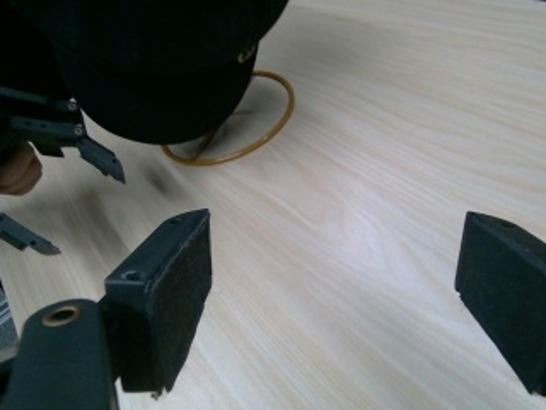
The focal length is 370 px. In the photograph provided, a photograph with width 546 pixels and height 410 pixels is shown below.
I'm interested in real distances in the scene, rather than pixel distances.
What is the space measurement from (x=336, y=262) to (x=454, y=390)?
0.354 ft

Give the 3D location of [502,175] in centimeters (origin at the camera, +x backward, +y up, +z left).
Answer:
(-27.1, 2.3, -17.5)

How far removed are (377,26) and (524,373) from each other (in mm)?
469

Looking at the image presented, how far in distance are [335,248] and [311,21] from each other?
374mm

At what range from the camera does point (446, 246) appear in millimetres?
250

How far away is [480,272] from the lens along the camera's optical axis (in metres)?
0.09

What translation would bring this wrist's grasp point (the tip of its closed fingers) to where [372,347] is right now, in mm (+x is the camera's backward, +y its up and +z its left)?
(-114, -82, -45)

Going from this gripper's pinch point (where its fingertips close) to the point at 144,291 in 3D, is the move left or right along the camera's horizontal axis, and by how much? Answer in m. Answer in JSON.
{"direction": "left", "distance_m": 0.039}

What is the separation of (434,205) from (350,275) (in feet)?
0.28

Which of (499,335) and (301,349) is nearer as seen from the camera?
(499,335)

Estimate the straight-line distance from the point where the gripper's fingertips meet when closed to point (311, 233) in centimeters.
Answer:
18.2

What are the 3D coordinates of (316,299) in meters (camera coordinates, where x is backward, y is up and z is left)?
(-0.256, -0.066, -0.030)

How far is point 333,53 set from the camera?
17.53 inches

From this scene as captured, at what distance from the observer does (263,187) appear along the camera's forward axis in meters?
0.34

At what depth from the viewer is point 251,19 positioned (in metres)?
0.28

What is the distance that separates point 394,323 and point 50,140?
28.5 cm

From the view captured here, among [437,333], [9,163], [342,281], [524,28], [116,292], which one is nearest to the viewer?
[116,292]

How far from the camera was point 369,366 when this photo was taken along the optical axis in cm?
21.9

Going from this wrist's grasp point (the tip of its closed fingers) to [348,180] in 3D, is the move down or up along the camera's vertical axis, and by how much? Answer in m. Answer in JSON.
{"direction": "up", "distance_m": 0.028}

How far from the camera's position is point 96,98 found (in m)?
0.32

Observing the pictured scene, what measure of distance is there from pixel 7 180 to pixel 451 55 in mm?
433

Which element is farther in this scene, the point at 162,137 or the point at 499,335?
the point at 162,137

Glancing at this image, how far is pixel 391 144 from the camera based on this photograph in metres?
0.32

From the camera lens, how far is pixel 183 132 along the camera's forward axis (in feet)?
1.13

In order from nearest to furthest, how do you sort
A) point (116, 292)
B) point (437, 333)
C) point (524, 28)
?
point (116, 292)
point (437, 333)
point (524, 28)

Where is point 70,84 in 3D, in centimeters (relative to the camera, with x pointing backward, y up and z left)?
(-33.1, 10.4, 17.4)

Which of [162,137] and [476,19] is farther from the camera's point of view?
[476,19]
